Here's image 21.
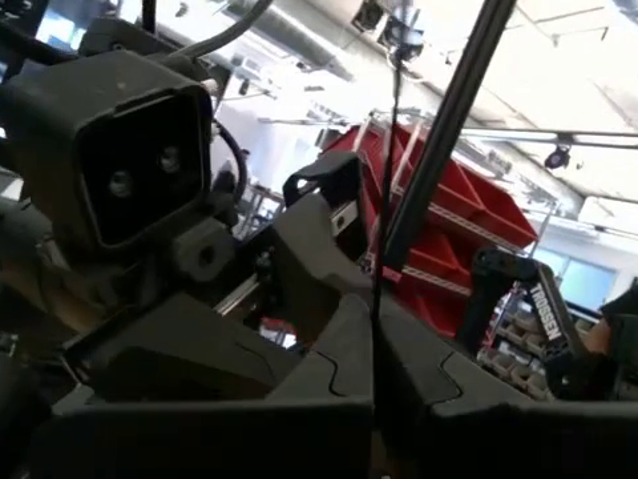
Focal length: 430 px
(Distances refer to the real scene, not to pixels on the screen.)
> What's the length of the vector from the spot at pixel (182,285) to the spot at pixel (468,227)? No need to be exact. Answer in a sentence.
My estimate is 220 cm.
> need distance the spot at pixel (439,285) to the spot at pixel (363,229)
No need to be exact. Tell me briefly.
About 220 cm, straight-line.
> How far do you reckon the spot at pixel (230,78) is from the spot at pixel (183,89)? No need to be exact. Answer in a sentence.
They're about 462 cm apart.
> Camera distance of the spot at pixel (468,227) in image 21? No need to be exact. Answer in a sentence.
It's roughly 219 cm from the lens.
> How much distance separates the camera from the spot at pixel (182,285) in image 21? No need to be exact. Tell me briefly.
About 15 cm from the camera.
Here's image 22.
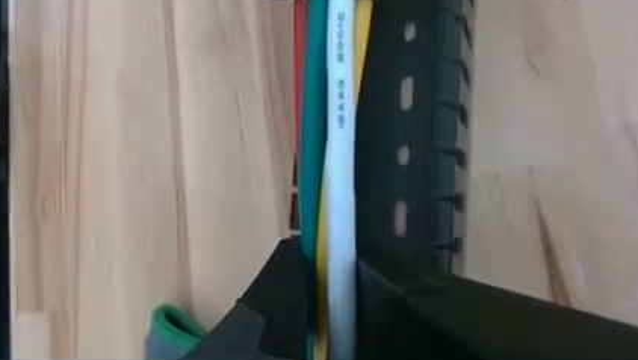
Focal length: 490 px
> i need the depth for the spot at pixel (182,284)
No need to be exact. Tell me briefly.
Depth: 23 cm.
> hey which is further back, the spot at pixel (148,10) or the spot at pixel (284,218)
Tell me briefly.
The spot at pixel (148,10), by depth.
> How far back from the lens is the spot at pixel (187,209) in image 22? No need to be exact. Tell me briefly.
Looks like 23 cm.
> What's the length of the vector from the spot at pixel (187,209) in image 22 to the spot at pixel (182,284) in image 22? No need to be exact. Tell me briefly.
Approximately 4 cm.
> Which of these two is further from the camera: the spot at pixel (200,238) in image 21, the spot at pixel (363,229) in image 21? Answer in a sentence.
The spot at pixel (363,229) in image 21, it's more distant.
